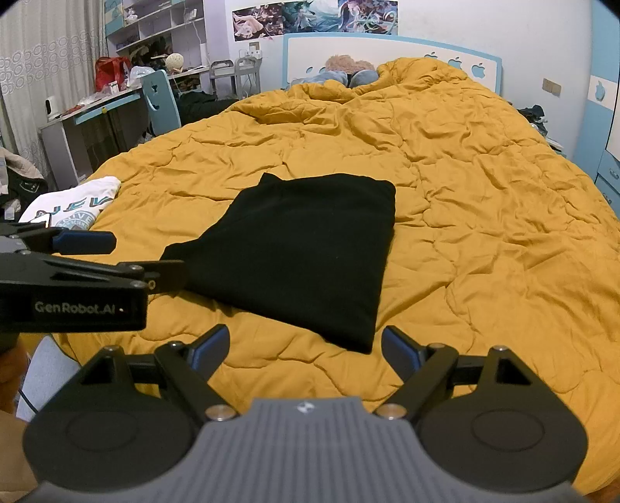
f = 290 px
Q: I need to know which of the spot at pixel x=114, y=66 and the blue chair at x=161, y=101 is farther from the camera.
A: Probably the spot at pixel x=114, y=66.
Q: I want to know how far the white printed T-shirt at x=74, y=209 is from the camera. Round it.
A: 19 inches, roughly.
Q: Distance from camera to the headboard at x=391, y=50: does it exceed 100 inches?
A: nope
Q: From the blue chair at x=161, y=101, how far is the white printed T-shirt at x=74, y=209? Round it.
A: Roughly 41 inches in a straight line.
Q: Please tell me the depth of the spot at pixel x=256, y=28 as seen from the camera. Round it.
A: 67 inches or so.
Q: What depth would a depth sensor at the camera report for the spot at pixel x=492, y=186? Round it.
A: It's roughly 21 inches from the lens.
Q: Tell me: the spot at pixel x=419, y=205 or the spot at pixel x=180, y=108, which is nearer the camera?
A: The spot at pixel x=419, y=205, it seems.
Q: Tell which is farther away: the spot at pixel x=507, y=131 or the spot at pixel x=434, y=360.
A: The spot at pixel x=507, y=131.
